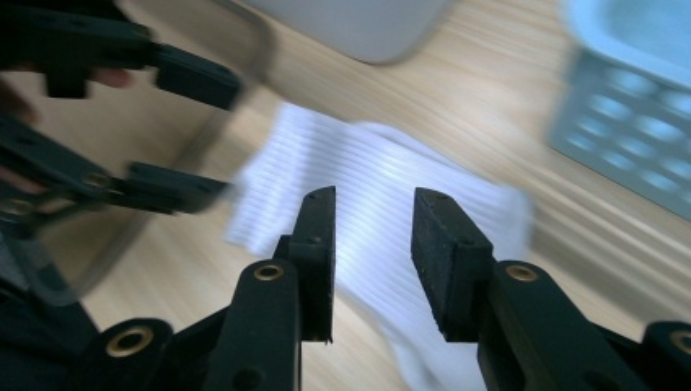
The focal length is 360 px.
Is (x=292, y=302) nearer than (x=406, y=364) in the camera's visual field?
Yes

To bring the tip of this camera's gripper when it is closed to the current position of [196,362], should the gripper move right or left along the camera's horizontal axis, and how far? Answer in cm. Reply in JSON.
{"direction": "left", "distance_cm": 3.5}

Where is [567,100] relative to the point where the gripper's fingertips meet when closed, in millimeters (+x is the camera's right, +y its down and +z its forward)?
(71, -41, 14)

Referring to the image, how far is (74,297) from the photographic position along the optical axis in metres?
0.223

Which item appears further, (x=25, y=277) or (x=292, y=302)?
(x=25, y=277)

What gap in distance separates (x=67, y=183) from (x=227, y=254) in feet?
0.312

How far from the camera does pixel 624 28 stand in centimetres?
16.9

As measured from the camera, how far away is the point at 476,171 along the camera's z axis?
0.176 meters

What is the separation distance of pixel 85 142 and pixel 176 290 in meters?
0.147

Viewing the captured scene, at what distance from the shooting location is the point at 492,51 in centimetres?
19.0

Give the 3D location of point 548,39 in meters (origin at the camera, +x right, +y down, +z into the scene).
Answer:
(0.106, -0.081, 0.183)

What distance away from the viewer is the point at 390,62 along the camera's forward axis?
20.7cm

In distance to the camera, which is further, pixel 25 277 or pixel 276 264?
pixel 25 277

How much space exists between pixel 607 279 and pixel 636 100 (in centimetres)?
8.2

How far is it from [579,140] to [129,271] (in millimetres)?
255

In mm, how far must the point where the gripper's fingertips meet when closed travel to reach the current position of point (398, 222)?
71

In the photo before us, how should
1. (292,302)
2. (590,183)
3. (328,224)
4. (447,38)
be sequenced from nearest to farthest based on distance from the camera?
(292,302) < (328,224) < (590,183) < (447,38)

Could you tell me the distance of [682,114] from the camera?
0.099m

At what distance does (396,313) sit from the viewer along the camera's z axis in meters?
0.170

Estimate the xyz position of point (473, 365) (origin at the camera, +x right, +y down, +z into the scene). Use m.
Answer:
(0.056, 0.075, 0.154)

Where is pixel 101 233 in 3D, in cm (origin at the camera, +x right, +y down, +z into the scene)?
(-16.2, 2.6, 23.5)

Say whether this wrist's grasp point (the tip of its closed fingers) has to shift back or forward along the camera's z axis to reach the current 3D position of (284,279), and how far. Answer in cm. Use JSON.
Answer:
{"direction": "back", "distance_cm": 4.5}

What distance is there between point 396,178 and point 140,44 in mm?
134

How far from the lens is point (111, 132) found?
10.20 inches

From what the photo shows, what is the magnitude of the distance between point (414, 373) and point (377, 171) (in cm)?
10.0

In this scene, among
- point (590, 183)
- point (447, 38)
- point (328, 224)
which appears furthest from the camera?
point (447, 38)

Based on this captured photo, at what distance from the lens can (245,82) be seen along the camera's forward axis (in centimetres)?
23.5
